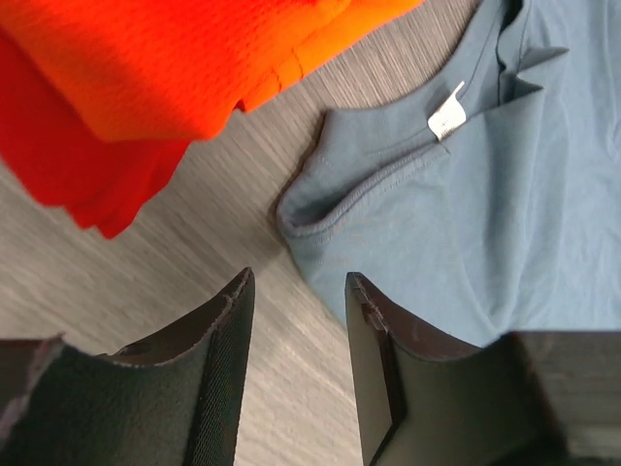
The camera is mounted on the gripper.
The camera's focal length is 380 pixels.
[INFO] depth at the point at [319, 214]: 179 mm.
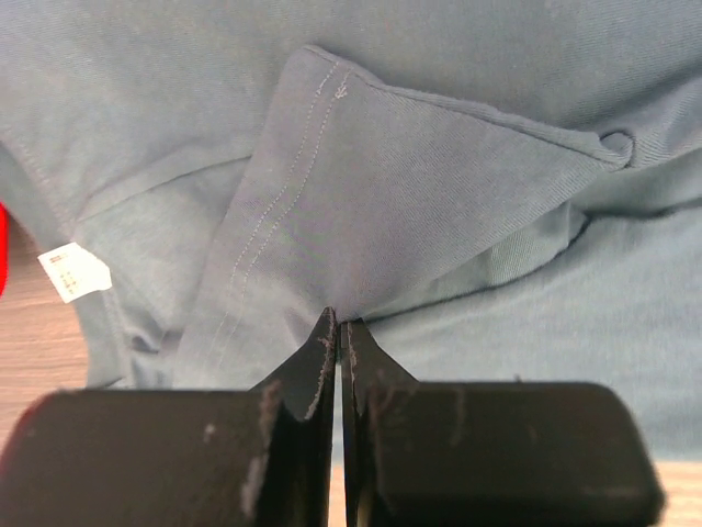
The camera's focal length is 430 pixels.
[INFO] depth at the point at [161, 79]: 169 mm.
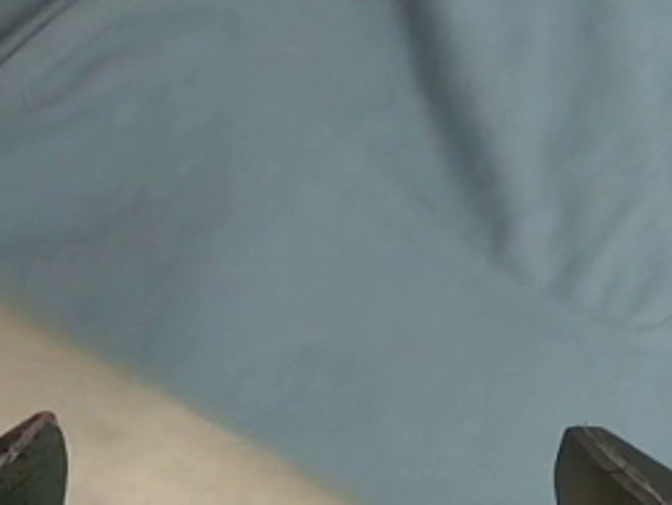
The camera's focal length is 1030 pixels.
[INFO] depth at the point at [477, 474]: 325 mm.
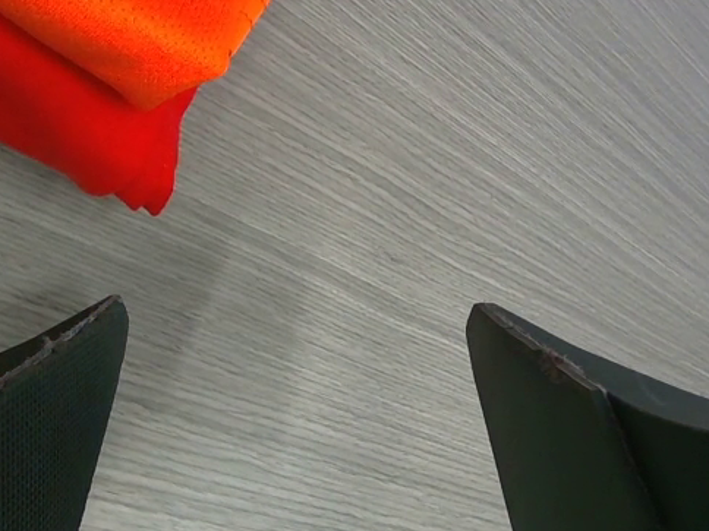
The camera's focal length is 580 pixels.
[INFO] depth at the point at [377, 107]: 248 mm.
